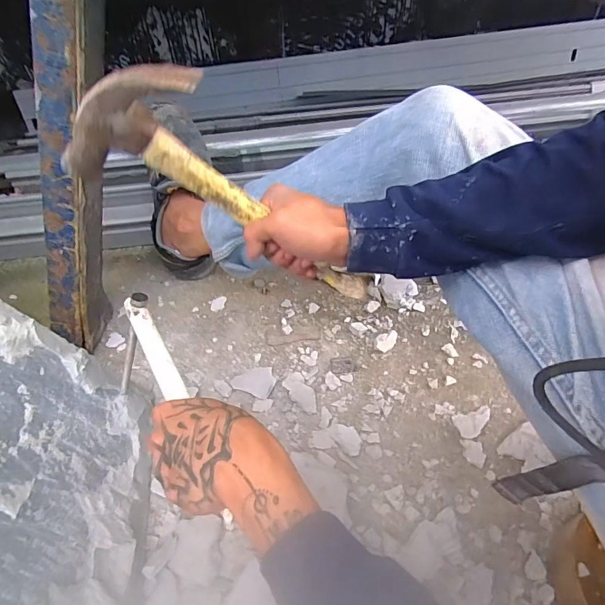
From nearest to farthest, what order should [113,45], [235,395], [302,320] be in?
[235,395] < [302,320] < [113,45]

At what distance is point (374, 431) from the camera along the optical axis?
0.54m

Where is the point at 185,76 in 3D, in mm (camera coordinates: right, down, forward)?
(-78, -150, 277)

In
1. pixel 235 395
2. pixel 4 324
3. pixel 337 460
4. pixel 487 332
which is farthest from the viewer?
pixel 235 395

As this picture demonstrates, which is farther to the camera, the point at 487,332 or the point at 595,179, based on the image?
the point at 487,332

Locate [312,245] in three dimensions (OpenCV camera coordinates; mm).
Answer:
(8, -47, 341)

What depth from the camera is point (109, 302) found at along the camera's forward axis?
67.0 centimetres

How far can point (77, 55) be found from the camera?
42.7 cm

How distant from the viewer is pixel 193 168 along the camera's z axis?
0.32 meters

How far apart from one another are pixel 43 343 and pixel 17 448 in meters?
0.11

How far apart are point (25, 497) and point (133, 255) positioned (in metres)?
0.50

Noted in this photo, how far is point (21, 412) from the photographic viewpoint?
0.38 meters

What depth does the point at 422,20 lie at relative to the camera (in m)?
1.11

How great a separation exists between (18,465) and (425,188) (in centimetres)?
41.2

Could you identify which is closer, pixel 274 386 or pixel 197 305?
pixel 274 386

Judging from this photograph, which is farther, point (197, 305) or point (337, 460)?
point (197, 305)

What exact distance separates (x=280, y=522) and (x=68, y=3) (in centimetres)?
50.0

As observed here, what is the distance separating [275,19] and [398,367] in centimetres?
88.3

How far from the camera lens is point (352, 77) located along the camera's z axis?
3.359 ft

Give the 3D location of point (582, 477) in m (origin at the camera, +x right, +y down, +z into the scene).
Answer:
(0.199, 0.124, 0.297)

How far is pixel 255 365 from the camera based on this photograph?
608mm

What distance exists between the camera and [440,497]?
0.48 m

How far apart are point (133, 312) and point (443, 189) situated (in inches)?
12.53
